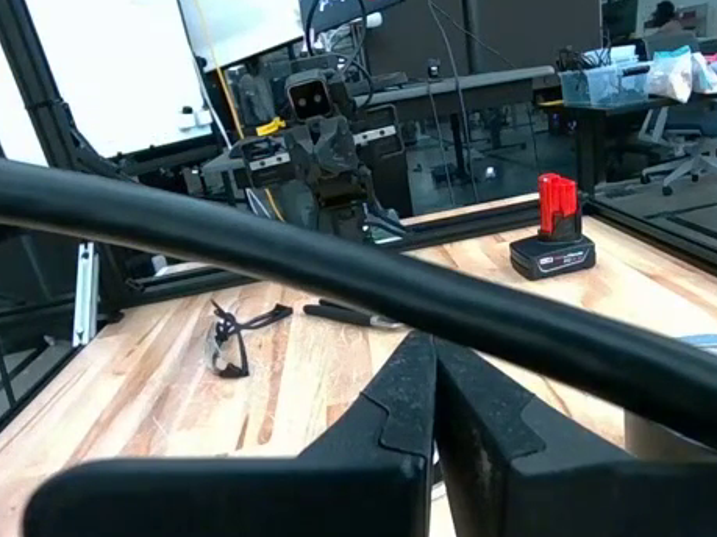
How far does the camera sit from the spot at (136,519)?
36 mm
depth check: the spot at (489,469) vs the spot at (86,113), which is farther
The spot at (86,113)
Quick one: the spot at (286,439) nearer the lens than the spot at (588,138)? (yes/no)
Yes
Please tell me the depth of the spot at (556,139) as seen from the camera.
2946 mm
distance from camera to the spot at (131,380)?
549 mm
